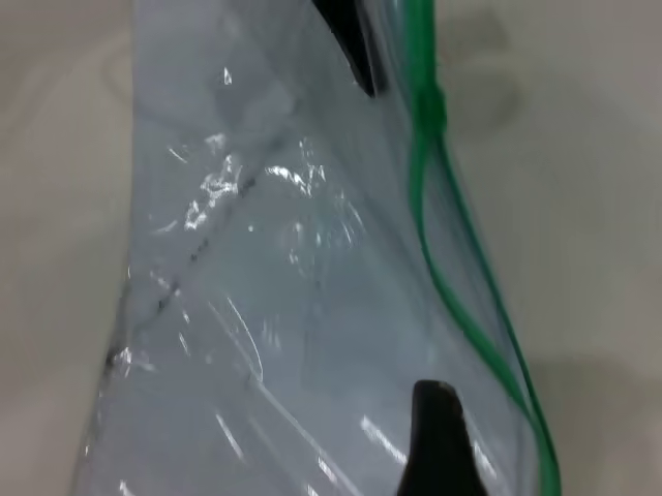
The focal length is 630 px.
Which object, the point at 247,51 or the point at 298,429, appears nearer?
the point at 298,429

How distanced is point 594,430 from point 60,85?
0.35 meters

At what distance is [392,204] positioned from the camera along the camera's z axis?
13.37 inches

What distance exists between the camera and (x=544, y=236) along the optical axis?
1.074ft

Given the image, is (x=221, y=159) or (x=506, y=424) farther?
(x=221, y=159)

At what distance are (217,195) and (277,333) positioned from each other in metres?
0.09

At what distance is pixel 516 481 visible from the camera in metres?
0.30

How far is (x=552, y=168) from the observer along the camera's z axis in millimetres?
335

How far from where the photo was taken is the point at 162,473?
32.1 cm

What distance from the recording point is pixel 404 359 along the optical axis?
31.6cm

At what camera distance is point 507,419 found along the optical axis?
30.6cm

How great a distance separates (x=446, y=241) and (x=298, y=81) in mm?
127

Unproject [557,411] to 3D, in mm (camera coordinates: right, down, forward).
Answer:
(112, 77, 307)

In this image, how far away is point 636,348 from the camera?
0.31 metres

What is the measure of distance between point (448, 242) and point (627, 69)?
0.14m

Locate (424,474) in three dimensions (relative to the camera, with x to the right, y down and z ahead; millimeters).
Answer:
(14, 32, 91)

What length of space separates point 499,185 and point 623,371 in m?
0.11

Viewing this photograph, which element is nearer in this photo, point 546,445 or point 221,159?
point 546,445

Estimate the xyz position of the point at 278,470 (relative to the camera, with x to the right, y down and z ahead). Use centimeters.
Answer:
(-2.3, 10.7, 31.0)

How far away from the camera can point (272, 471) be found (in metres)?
0.31

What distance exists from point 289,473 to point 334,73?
0.22 metres
